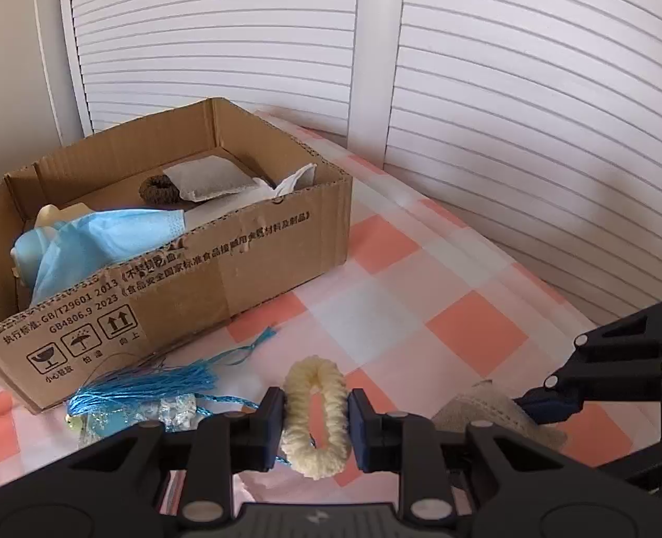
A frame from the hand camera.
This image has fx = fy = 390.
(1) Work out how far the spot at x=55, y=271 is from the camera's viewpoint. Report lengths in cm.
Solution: 20.0 cm.
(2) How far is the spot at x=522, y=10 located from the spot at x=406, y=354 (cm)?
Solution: 33.4 cm.
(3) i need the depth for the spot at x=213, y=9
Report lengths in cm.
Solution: 46.6 cm.
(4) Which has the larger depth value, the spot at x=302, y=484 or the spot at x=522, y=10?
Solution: The spot at x=522, y=10.
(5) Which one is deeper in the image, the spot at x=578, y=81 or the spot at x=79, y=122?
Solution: The spot at x=79, y=122.
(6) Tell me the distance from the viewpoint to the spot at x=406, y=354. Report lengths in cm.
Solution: 23.9 cm.
